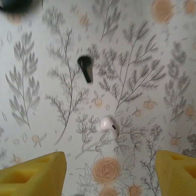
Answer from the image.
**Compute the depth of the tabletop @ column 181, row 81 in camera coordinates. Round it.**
0.21 meters

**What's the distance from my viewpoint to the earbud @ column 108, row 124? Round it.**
0.21 meters

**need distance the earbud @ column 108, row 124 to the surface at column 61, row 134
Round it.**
0.06 meters

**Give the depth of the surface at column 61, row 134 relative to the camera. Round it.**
0.20 meters

